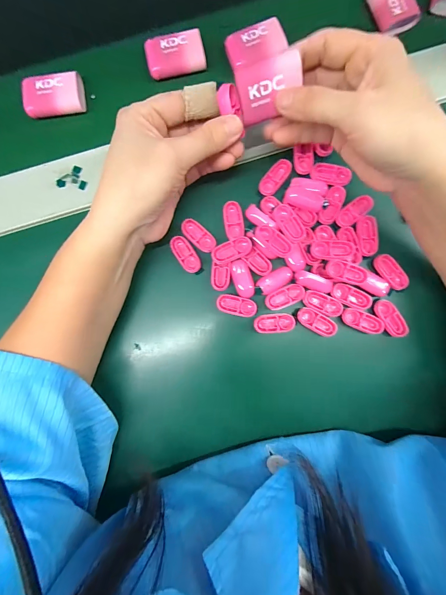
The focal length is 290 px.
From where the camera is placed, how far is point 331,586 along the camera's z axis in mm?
166

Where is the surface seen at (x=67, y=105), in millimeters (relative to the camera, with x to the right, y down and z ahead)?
(-138, -171, 258)

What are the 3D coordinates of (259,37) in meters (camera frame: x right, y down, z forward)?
(0.032, -0.231, 0.257)

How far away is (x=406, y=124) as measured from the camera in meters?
0.164

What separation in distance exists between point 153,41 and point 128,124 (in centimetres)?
13.5

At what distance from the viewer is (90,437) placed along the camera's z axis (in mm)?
224

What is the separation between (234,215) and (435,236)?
151mm

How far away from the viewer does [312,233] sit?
0.250 metres

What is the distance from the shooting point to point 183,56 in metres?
0.258

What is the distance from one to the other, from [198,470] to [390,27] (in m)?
0.420

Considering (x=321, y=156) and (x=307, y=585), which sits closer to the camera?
(x=307, y=585)

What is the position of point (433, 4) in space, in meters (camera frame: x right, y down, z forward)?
(0.196, -0.272, 0.269)

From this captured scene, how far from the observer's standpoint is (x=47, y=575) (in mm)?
154

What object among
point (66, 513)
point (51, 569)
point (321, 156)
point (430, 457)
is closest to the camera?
point (51, 569)

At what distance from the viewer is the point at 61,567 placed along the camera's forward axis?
165 millimetres

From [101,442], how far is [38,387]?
77 mm

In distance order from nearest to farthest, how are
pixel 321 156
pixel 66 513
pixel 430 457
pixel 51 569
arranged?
pixel 51 569, pixel 66 513, pixel 430 457, pixel 321 156

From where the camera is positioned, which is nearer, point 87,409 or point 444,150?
point 444,150

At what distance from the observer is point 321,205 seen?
9.64 inches

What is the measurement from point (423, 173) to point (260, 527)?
23.7 centimetres

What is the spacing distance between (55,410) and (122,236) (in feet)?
0.389

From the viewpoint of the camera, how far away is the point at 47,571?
155 millimetres

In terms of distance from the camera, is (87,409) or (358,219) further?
(358,219)
